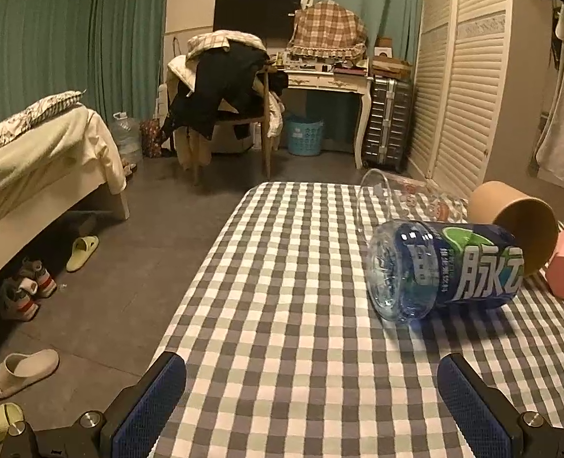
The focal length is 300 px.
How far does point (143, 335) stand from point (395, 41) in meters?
2.577

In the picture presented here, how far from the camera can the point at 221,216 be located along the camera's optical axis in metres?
1.447

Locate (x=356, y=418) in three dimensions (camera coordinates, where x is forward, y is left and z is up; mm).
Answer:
(130, -37, -97)

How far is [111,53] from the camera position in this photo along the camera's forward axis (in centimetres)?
245.7

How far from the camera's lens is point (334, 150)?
2486 mm

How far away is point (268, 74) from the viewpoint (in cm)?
158.7

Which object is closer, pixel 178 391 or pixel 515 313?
pixel 178 391

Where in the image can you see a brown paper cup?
(515, 221)

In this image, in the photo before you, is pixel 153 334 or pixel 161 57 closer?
pixel 153 334

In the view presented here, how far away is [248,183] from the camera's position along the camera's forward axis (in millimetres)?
1835

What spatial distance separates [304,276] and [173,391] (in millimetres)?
160

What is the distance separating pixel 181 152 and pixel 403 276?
6.077 ft

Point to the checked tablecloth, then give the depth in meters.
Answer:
(303,324), 0.191 meters

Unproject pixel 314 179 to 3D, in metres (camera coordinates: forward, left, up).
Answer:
(1.922, -0.205, 0.316)

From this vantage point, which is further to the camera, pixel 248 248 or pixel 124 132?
pixel 124 132

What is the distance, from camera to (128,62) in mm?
2503

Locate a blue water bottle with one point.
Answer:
[442,276]

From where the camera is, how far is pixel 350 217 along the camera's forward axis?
334 millimetres

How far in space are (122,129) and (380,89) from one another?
1.966 meters

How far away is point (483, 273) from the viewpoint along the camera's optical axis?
16.4cm
